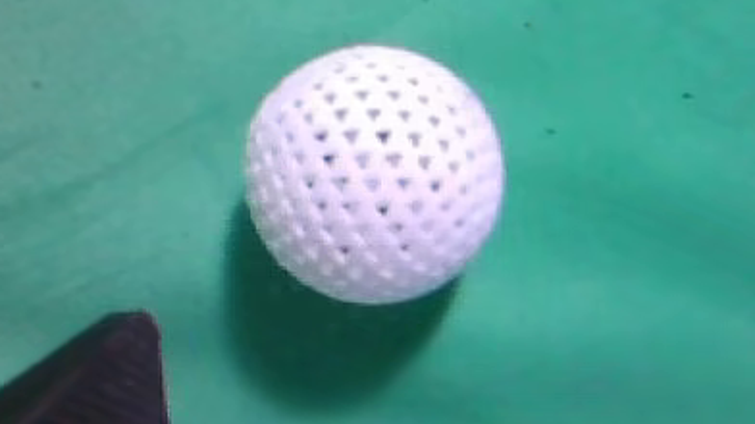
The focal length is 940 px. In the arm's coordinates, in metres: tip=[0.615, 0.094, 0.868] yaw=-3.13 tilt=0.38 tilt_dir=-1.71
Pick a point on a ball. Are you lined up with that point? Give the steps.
Ball: at (374, 174)
Spot straight below the gripper: (494, 313)
Gap right in the image ≈ -0.019 m
Gap up in the image ≈ 0.026 m
Image right, in the arm's axes = (cos(yaw), sin(yaw)) = (cos(-3.13), sin(-3.13)) = (-1.000, -0.012)
Image up, in the arm's axes = (-sin(yaw), cos(yaw)) = (0.012, -1.000)
Move = gap right · image right + gap up · image up = -0.019 · (-1.000, -0.012) + 0.026 · (0.012, -1.000) = (0.019, -0.026) m
Target = tip + move = (0.615, 0.094) + (0.019, -0.026) = (0.634, 0.068) m
Length of the move = √(0.019² + (-0.026)²) = 0.032 m
Lined up (within 0.02 m)? 0.032 ≥ 0.02, so no
